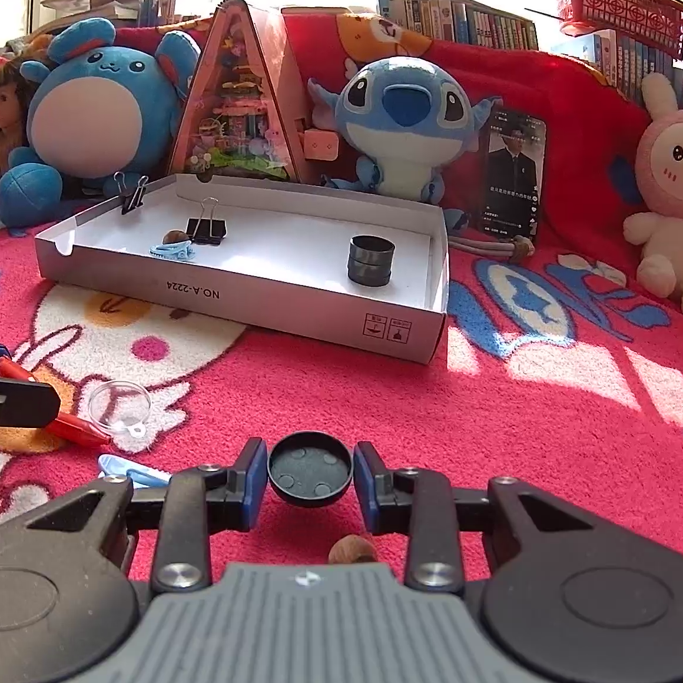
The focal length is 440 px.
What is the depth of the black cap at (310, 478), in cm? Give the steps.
True span ≈ 2.8 cm
Opposite edges: (310, 431), (310, 507)
Apparent span = 507 − 431 = 76 px
Depth = focal length × true span / apparent span = 440 × 2.8 / 76 = 16.2 cm
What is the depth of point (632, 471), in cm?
18.0
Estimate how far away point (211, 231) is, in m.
0.36
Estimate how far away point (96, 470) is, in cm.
16.9
